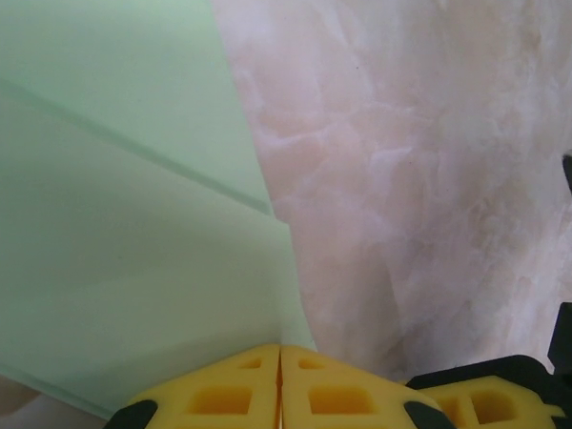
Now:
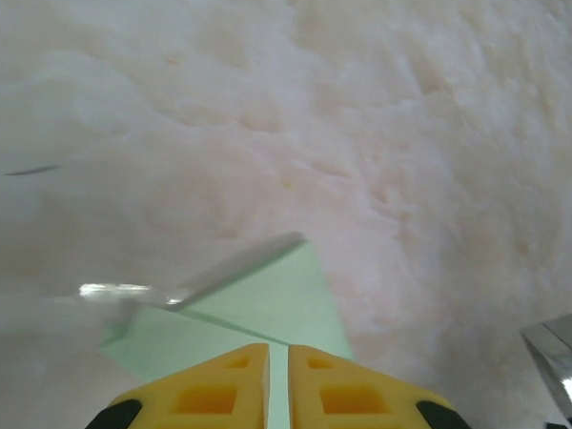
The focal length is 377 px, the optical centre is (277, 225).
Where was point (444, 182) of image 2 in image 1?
out of view
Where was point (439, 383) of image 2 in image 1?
[395, 242]
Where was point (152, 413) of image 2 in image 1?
on the gripper
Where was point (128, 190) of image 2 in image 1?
out of view
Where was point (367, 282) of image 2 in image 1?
[244, 37]
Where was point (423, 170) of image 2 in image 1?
out of view
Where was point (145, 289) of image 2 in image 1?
out of view
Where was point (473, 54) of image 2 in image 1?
out of view
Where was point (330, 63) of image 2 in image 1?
out of view
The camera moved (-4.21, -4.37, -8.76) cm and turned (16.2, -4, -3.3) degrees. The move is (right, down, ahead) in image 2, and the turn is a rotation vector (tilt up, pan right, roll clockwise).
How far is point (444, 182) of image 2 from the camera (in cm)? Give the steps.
Same point in image 1: out of view, so can't triangulate
Estimated depth ≈ 21.8 cm
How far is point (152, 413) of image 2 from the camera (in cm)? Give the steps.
Same point in image 1: it moves with the camera, so can't triangulate
Estimated depth ≈ 6.0 cm
